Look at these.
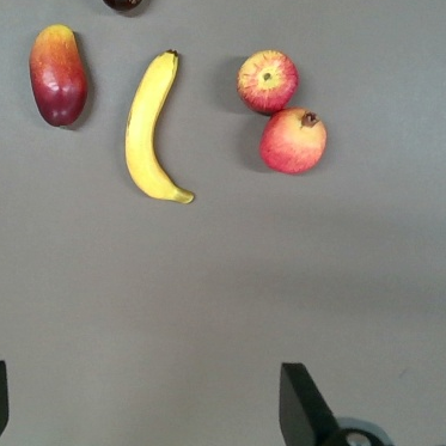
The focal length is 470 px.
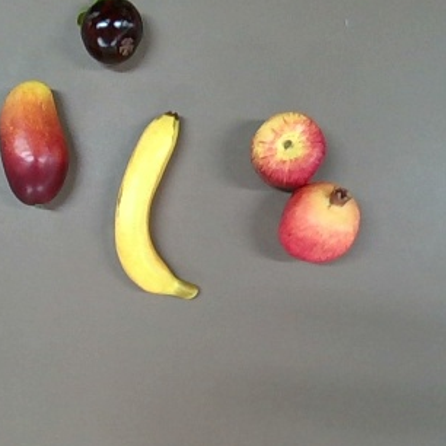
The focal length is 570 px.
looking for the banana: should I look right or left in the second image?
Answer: left
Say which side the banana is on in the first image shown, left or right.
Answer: left
